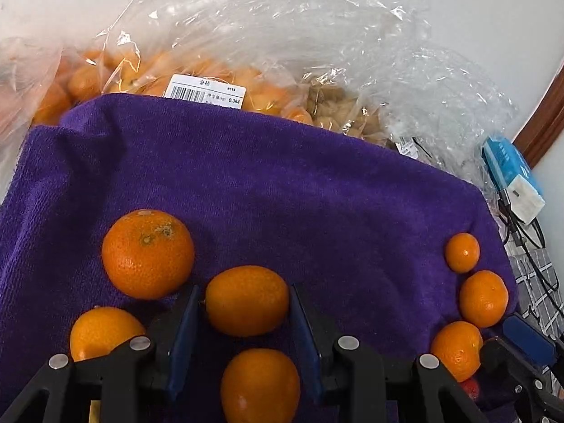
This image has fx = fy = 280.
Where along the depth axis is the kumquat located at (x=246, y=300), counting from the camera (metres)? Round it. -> Estimated at 0.11 metres.
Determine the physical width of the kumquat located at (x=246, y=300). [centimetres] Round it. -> Best guess: 3 centimetres.
